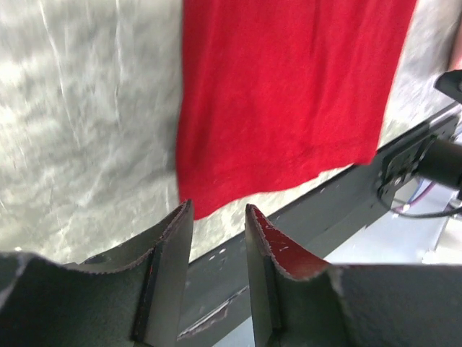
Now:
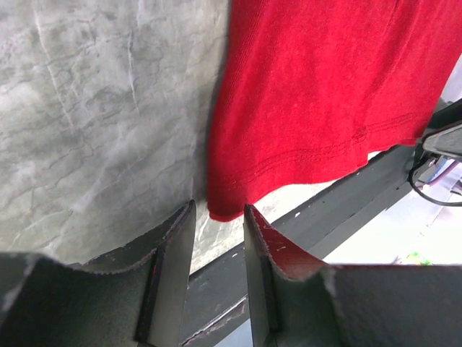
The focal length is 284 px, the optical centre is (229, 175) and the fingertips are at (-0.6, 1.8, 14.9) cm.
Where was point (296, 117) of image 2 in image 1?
[245, 139]
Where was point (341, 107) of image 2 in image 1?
[284, 131]
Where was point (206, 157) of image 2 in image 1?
[175, 169]
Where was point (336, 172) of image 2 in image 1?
[287, 183]
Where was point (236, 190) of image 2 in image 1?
[202, 197]
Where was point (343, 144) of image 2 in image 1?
[291, 160]
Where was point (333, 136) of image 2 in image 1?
[280, 153]
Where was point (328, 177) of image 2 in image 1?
[280, 187]
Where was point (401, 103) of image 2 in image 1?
[345, 129]
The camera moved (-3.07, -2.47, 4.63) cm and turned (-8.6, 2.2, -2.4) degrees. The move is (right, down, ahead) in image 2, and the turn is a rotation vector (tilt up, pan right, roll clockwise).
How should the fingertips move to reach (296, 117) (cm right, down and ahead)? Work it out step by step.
Match in image 1: (245, 139)
Lens distortion: small
With the camera's turn undone = (245, 139) rotated by (8.6, -2.2, 2.4) degrees = (237, 95)
Shift in x = 237 - 296 = -59 px
Pixels from centre = 237 - 229 = 8 px
Depth = (focal length * move right - pixels from centre * move ahead) / shift = (284 * (-3.07) - 8 * 4.63) / (-59) = (-871.88 - 37.04) / (-59) = -908.92 / (-59) = 15.4 cm
Right of the camera = (x - centre x) * depth / focal length = (296 - 229) * 15.4 / 284 = 3.6 cm
Down from the camera = (y - centre y) * depth / focal length = (117 - 175) * 15.4 / 284 = -3.1 cm
Offset = (right, down, depth) - fingertips = (3.6, -3.1, 15.4) - (-0.6, 1.8, 14.9) = (4.2, -4.9, 0.5) cm
Between the fingers? no
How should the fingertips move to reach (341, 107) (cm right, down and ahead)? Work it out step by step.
Match in image 1: (284, 131)
Lens distortion: small
With the camera's turn undone = (284, 131) rotated by (8.6, -2.2, 2.4) degrees = (277, 89)
Shift in x = 277 - 341 = -64 px
Pixels from centre = 277 - 229 = 48 px
Depth = (focal length * move right - pixels from centre * move ahead) / shift = (284 * (-3.07) - 48 * 4.63) / (-64) = (-871.88 - 222.24) / (-64) = -1094.12 / (-64) = 17.1 cm
Right of the camera = (x - centre x) * depth / focal length = (341 - 229) * 17.1 / 284 = 6.7 cm
Down from the camera = (y - centre y) * depth / focal length = (107 - 175) * 17.1 / 284 = -4.1 cm
Offset = (right, down, depth) - fingertips = (6.7, -4.1, 17.1) - (-0.6, 1.8, 14.9) = (7.3, -5.9, 2.2) cm
Between the fingers? no
